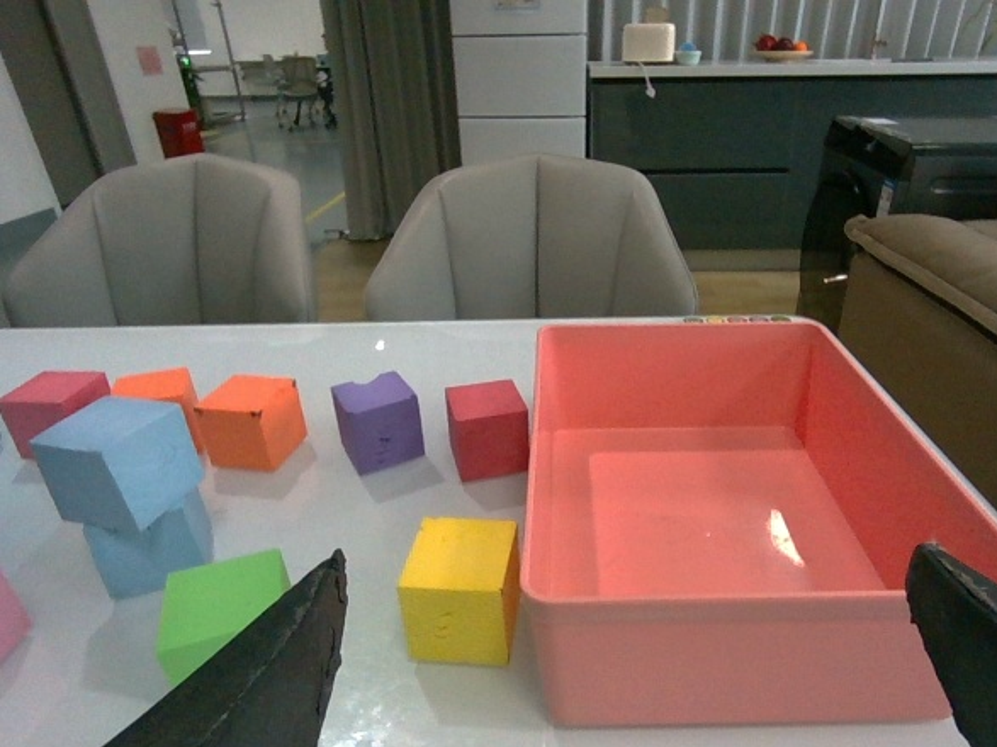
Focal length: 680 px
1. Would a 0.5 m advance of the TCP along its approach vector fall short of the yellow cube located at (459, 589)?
No.
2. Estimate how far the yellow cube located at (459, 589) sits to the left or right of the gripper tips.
Roughly 5.7 cm to the left.
